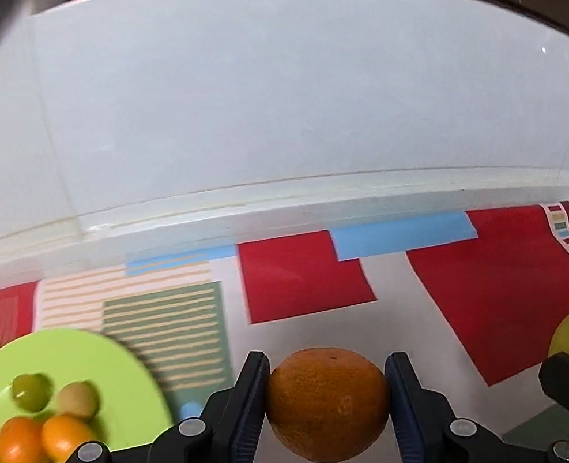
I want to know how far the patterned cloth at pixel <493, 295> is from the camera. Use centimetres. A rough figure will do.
28 cm
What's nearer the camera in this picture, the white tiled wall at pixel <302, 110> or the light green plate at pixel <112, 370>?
The light green plate
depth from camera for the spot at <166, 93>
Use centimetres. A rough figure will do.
26 cm
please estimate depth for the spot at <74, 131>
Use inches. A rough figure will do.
10 in
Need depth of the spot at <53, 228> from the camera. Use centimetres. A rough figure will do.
29 cm
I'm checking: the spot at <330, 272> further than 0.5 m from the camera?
No
